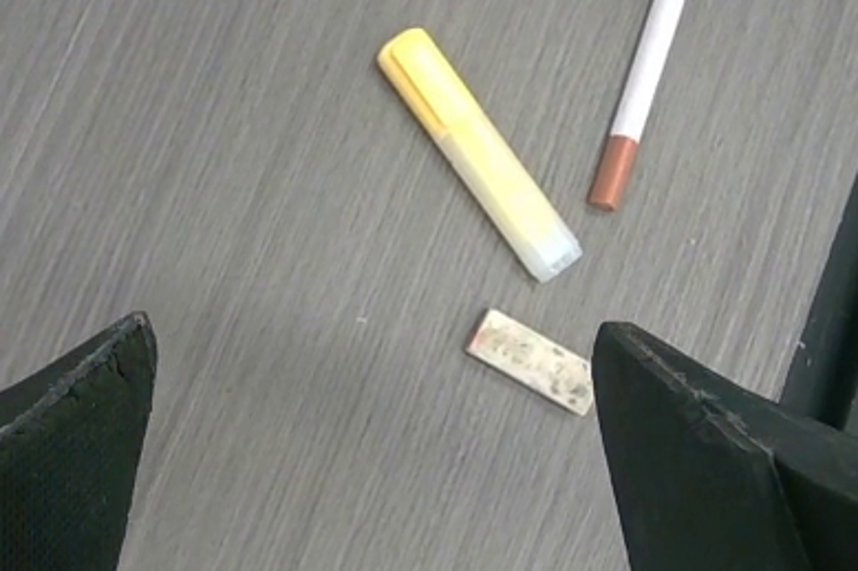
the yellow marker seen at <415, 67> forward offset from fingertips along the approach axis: 19.4 cm
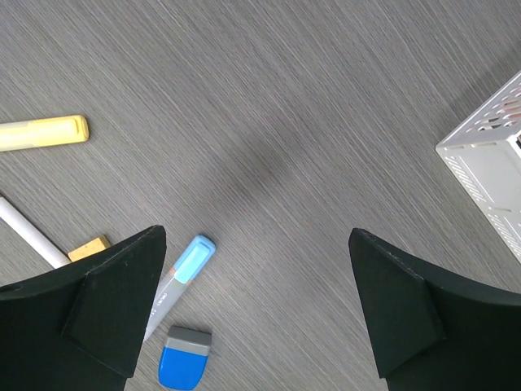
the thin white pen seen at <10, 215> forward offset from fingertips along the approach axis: 8.5 cm
